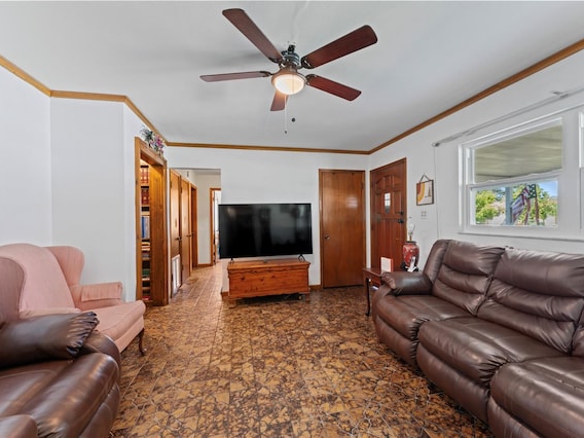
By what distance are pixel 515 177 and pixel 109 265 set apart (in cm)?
407

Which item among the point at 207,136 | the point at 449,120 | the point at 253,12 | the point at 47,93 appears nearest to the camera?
the point at 253,12

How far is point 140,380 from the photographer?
2.01 meters

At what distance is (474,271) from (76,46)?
140 inches

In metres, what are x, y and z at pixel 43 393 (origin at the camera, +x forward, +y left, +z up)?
(1.14, 1.09, -0.76)

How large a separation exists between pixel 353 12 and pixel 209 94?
1536mm

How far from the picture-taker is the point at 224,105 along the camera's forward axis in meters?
2.74

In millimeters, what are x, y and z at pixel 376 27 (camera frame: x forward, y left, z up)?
(1622, -550, 1236)

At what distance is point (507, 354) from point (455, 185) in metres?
1.96

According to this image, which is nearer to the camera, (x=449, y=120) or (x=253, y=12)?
(x=253, y=12)

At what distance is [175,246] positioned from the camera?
4.36 meters

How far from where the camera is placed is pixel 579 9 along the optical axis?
1.48m

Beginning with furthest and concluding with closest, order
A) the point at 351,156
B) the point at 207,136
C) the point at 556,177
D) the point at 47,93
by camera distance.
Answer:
the point at 351,156
the point at 207,136
the point at 47,93
the point at 556,177

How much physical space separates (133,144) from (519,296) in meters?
3.81

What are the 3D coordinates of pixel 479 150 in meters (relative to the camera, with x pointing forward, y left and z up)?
(2.70, -2.04, 0.74)

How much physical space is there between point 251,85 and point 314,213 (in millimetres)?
2510

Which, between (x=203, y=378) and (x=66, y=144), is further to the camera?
(x=66, y=144)

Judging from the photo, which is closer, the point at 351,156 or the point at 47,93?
the point at 47,93

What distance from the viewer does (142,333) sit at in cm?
239

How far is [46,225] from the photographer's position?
246 cm

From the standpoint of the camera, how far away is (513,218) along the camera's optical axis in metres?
2.38

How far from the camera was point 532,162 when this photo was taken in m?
2.20

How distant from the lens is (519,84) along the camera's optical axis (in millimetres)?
2161
